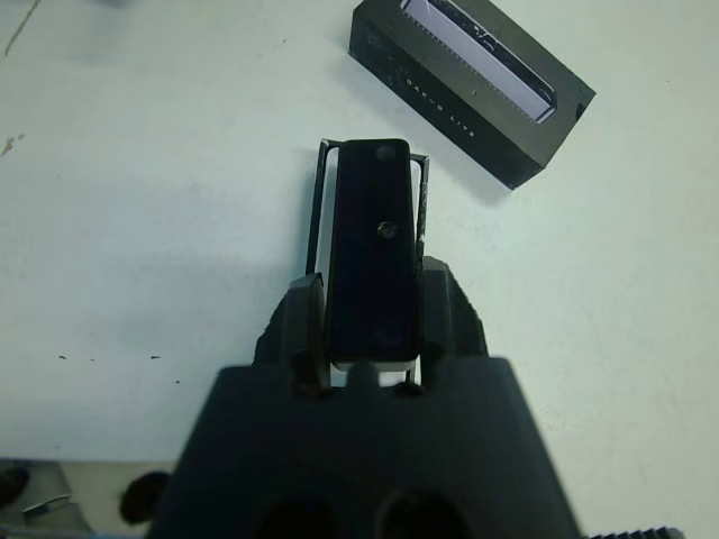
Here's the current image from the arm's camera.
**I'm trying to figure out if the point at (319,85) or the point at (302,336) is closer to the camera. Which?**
The point at (302,336)

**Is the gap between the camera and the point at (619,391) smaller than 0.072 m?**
No

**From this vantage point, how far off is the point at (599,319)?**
Roughly 0.180 m

